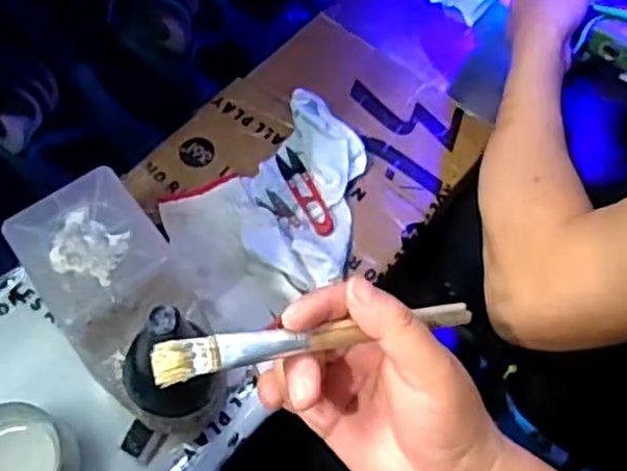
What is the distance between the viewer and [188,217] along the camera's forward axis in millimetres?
653

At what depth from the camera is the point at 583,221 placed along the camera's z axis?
1.559 feet

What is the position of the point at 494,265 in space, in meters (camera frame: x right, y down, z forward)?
(0.134, 0.022, 0.530)

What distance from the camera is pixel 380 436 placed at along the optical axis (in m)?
0.347

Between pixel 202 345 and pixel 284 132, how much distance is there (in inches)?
17.45

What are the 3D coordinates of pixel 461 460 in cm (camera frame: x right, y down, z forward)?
(6.7, 10.2, 32.5)

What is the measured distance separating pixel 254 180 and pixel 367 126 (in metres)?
0.135

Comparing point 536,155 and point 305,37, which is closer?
point 536,155

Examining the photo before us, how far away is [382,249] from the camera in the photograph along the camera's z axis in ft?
2.178

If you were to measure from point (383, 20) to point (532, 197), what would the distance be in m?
0.380

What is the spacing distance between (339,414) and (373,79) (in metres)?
0.473

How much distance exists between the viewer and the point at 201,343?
291 millimetres

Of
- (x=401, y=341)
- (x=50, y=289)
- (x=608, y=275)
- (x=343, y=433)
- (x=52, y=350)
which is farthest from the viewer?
(x=52, y=350)

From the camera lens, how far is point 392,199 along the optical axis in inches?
27.05

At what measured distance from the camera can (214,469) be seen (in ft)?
1.860

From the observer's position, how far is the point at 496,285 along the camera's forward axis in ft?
1.726

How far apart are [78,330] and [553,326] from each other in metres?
0.331

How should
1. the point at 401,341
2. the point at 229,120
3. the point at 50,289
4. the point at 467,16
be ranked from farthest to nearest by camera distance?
the point at 467,16 → the point at 229,120 → the point at 50,289 → the point at 401,341

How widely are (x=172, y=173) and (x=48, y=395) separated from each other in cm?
23.2

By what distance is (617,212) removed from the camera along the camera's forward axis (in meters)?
0.462

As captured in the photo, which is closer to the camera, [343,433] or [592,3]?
[343,433]

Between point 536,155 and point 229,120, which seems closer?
point 536,155

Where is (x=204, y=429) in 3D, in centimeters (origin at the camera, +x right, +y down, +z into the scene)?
(-8.7, 15.5, 56.8)
